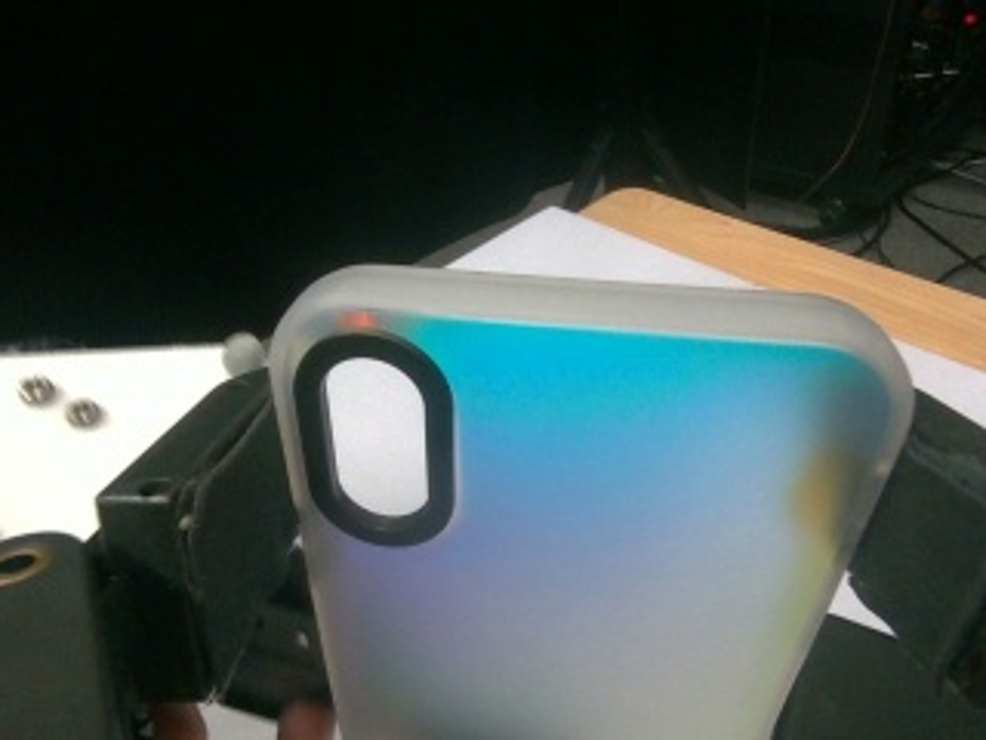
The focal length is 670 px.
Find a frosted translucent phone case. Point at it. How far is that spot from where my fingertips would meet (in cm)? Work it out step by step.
Where the fingertips would meet: at (540, 419), depth ≈ 11.2 cm
Frosted translucent phone case: at (593, 599), depth ≈ 8.6 cm
Ahead = object depth − fingertip depth = 8.6 − 11.2 = -2.6 cm
Right of the fingertips ≈ 0.5 cm
Down from the fingertips ≈ 2.1 cm
Straight-line distance = √(ahead² + right² + down²) = √((-2.6)² + 0.5² + 2.1²) = 3.4 cm
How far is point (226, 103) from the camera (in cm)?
96.2
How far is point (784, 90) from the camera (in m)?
1.367
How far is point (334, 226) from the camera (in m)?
1.193
